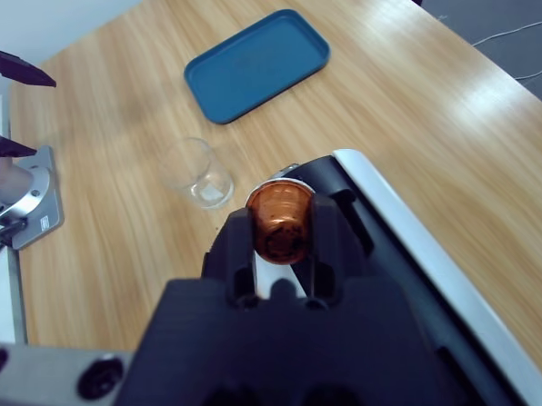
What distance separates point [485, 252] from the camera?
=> around 29.7 cm
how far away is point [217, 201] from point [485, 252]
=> around 34.7 cm
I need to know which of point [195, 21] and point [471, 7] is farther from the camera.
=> point [471, 7]
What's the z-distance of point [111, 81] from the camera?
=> around 57.6 cm
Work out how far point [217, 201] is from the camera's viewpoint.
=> around 40.4 cm
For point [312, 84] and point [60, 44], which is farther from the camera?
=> point [60, 44]
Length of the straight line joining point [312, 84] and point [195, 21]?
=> around 32.4 cm
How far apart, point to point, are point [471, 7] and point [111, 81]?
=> around 178.9 cm
